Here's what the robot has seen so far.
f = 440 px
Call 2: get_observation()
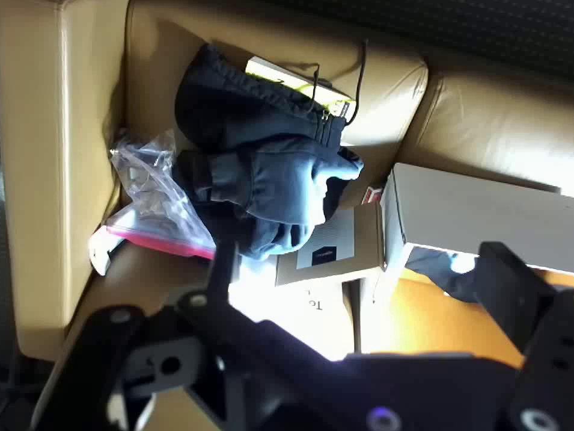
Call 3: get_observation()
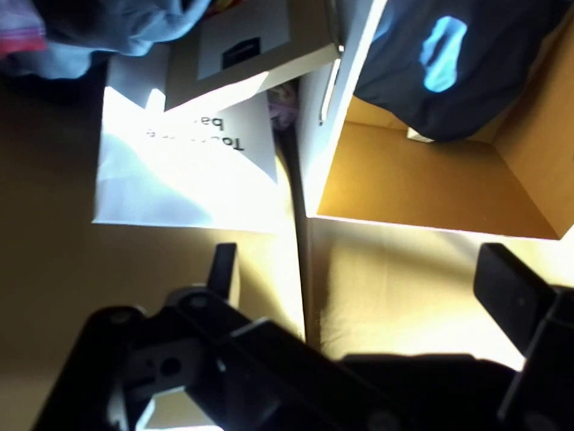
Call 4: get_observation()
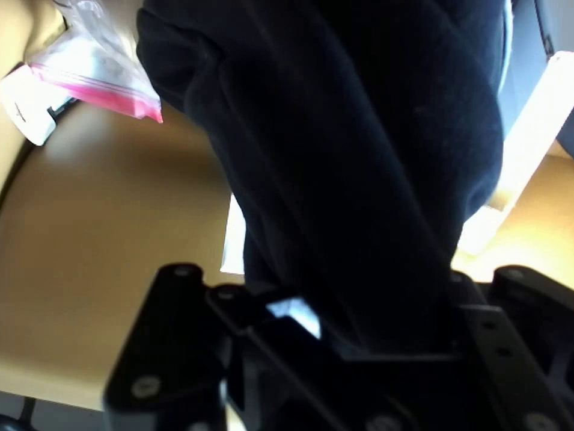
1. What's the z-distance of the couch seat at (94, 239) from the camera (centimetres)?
56.6
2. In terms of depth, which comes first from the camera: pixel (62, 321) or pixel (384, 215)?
pixel (384, 215)
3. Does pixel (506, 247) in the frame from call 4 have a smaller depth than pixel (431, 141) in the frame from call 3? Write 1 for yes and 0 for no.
1
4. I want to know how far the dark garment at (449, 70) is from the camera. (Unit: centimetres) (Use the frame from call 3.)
61.8
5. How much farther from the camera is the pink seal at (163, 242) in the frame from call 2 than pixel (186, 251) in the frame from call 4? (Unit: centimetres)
34.9
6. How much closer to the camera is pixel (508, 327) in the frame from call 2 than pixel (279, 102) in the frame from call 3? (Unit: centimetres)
51.8
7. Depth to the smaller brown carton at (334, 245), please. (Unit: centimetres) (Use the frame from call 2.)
93.4
